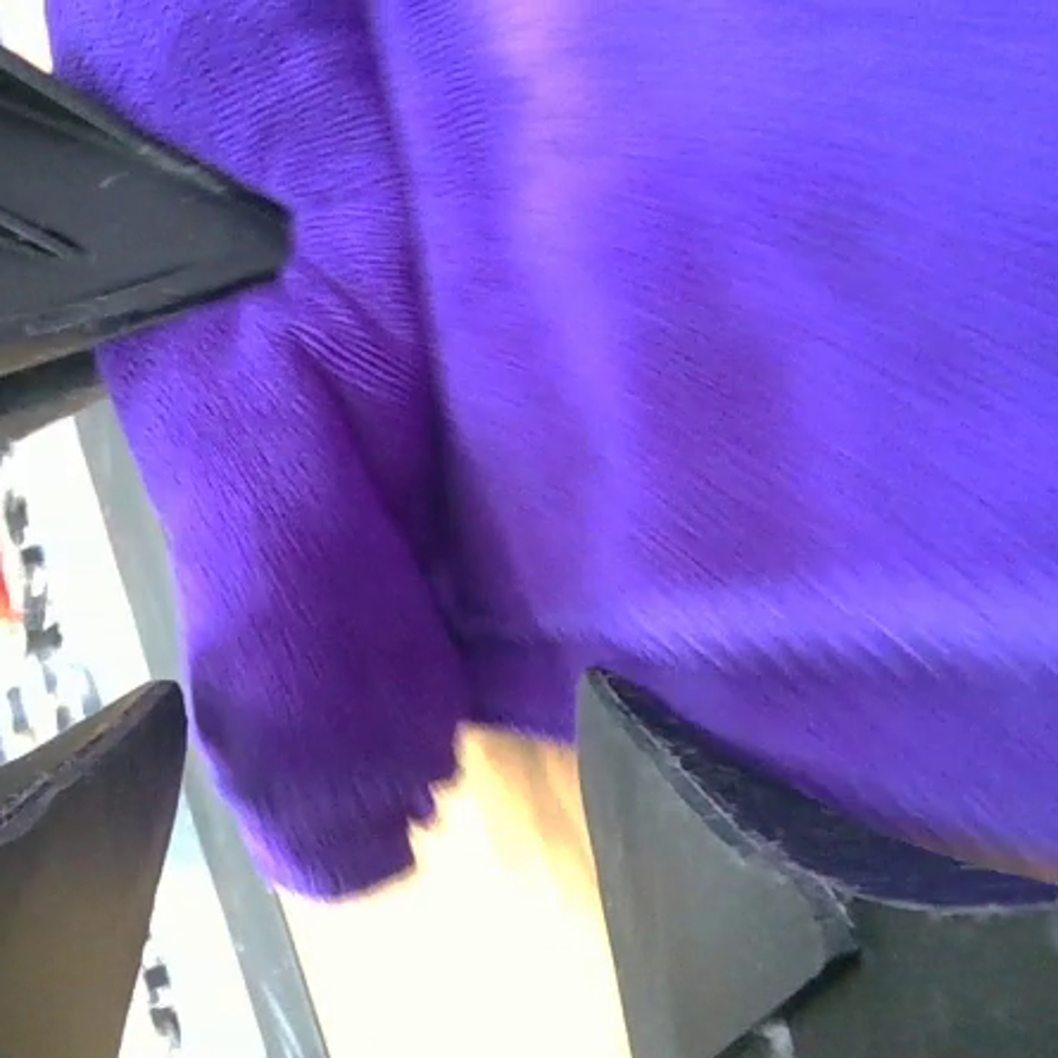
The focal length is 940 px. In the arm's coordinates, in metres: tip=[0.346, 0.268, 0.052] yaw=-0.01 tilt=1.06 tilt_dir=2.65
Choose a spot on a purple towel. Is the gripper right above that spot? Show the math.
Purple towel: at (707, 350)
Spot straight below the gripper: (380, 699)
Offset right in the image ≈ 0.038 m
Offset up in the image ≈ 0.060 m
Image right, in the arm's axes = (cos(yaw), sin(yaw)) = (cos(-0.01), sin(-0.01)) = (1.000, -0.010)
Image up, in the arm's axes = (-sin(yaw), cos(yaw)) = (0.010, 1.000)
Move = offset right * image right + offset up * image up = 0.038 * (1.000, -0.010) + 0.060 * (0.010, 1.000) = (0.039, 0.060) m
Target = tip + move = (0.346, 0.268) + (0.039, 0.060) = (0.385, 0.328) m
Length of the move = sqrt(0.039^2 + 0.060^2) = 0.072 m
Lined up (within 0.02 m)? 0.072 >= 0.02, so no
